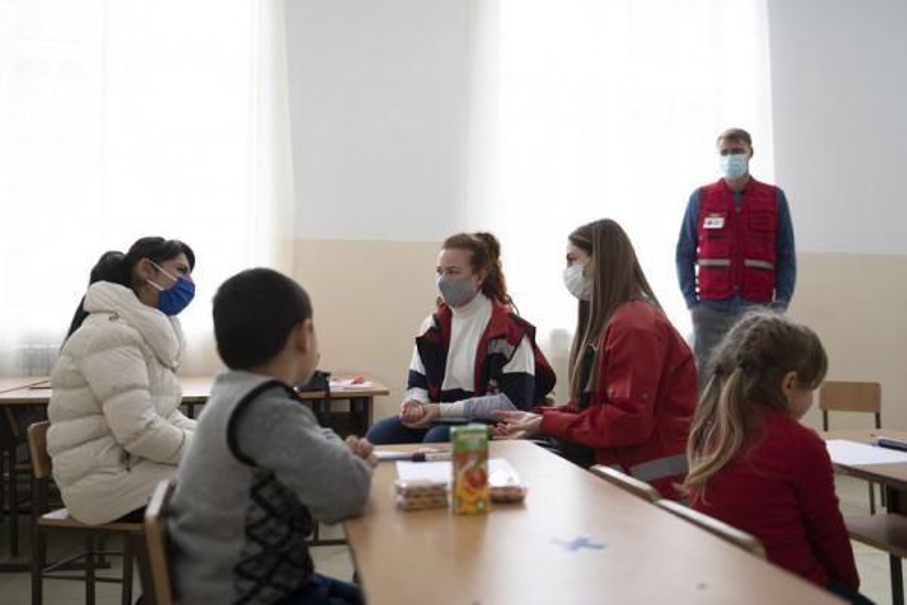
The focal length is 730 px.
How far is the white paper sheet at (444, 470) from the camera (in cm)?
165.5
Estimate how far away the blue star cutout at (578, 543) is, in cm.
114.4
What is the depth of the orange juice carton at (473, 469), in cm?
131.3
